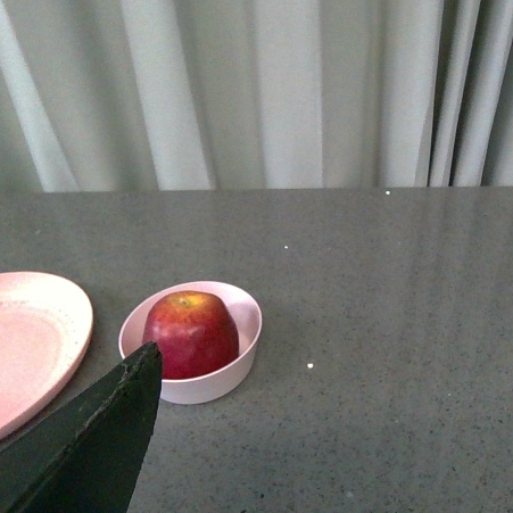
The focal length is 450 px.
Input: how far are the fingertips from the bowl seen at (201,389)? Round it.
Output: 28 cm in a straight line.
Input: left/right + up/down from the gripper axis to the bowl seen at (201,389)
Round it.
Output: It's 9 cm left and 20 cm down.
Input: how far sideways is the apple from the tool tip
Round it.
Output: Estimate: 10 cm left.
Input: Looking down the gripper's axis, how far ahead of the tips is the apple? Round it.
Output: The apple is 20 cm ahead.
